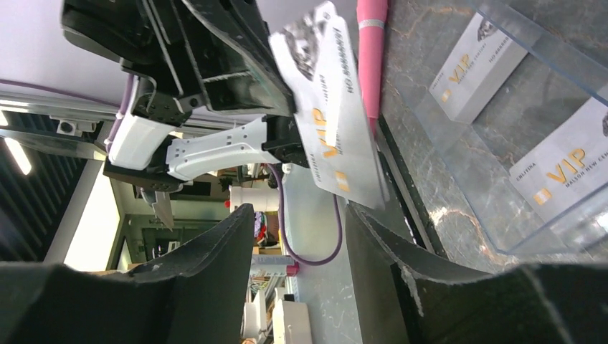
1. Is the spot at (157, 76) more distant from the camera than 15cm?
yes
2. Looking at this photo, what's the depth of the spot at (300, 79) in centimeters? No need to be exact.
In this image, the depth of the spot at (300, 79) is roughly 15cm.
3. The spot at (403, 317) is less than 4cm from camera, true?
no
